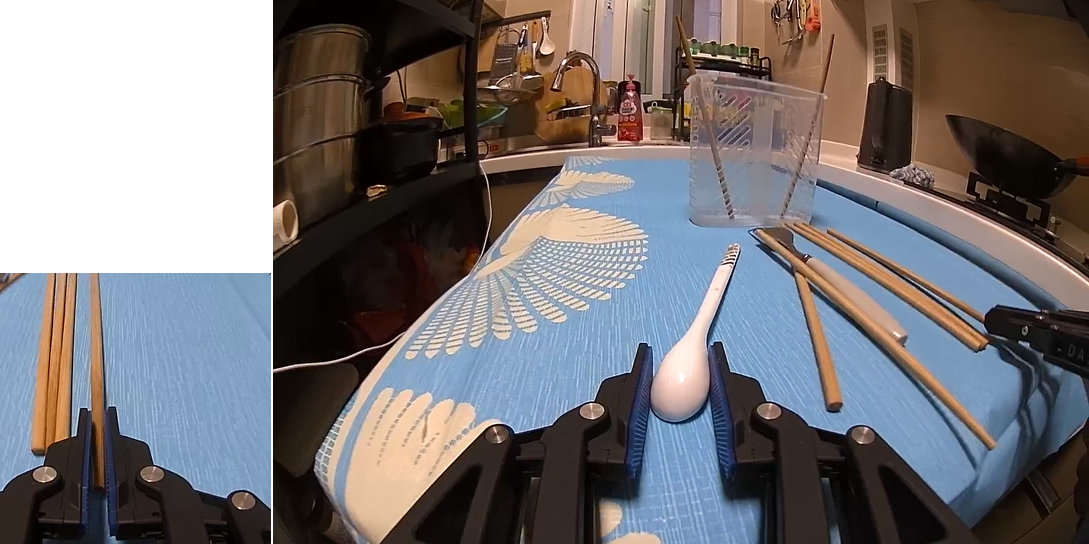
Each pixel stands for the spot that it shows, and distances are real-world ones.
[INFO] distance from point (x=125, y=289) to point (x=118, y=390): 11.5 centimetres
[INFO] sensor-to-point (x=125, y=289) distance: 22.9 centimetres
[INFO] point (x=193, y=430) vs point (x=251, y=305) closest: point (x=193, y=430)
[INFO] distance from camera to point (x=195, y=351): 17.7 centimetres
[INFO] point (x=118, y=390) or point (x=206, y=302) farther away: point (x=206, y=302)
